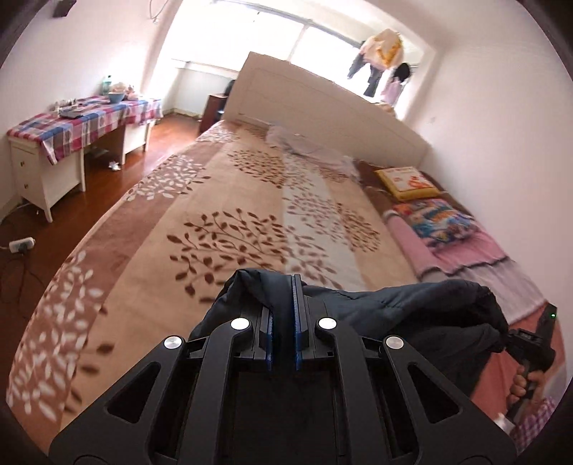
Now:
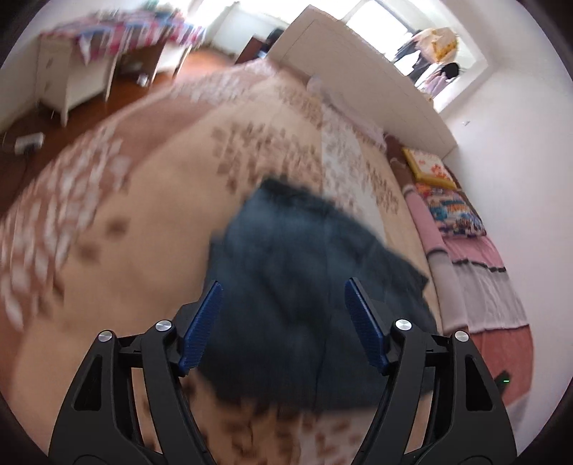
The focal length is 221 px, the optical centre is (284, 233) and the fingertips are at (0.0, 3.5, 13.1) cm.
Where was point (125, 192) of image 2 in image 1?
[105, 315]
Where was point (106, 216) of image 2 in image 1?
[95, 339]
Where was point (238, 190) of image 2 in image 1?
[197, 291]
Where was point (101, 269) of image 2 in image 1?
[102, 378]
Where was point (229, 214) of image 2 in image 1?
[192, 317]
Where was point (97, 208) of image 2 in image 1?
[87, 332]
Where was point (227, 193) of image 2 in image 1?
[188, 296]
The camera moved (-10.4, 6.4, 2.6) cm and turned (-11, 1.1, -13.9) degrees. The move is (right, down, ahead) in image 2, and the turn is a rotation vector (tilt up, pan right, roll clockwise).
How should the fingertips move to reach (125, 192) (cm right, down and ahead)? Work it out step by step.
In image 1: (105, 315)
Lens distortion: too large to triangulate
Depth by eye ≈ 23.7 cm
Right of the camera ≈ -21.2 cm
Down from the camera ≈ -5.5 cm
Offset = (right, down, depth) - fingertips = (-21.2, -5.5, 23.7) - (0.0, 3.5, 13.1) = (-21.2, -9.0, 10.6) cm
Between the fingers? no
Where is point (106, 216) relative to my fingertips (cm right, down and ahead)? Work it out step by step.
In image 1: (95, 339)
Lens distortion: too large to triangulate
Depth by eye ≈ 20.7 cm
Right of the camera ≈ -22.0 cm
Down from the camera ≈ -2.1 cm
Offset = (right, down, depth) - fingertips = (-22.0, -2.1, 20.7) - (0.0, 3.5, 13.1) = (-22.0, -5.6, 7.6) cm
Between the fingers? no
